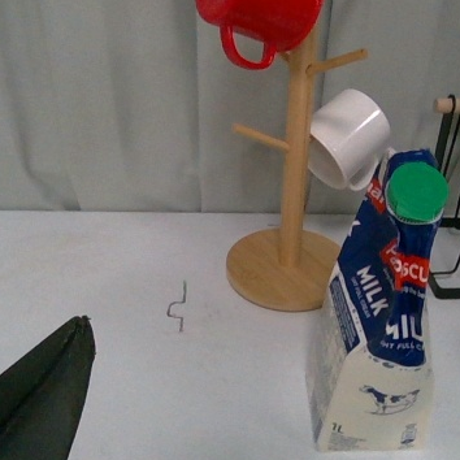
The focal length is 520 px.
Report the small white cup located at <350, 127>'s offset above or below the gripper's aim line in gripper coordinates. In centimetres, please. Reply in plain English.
The TCP, moving up or down in the gripper's own frame to center on the small white cup located at <350, 127>, needs to go 9.5 cm down.
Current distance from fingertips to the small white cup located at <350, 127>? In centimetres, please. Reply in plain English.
The Euclidean distance from the gripper fingertips to the small white cup located at <350, 127> is 37.9 cm.
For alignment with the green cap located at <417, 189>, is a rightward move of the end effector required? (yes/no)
yes
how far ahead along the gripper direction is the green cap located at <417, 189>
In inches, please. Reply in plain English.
Along where the gripper points, the separation between its tips and the green cap located at <417, 189> is 6.3 in.
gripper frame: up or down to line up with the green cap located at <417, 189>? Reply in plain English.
To aim directly at the green cap located at <417, 189>, the end effector must shift, in its own frame, down.
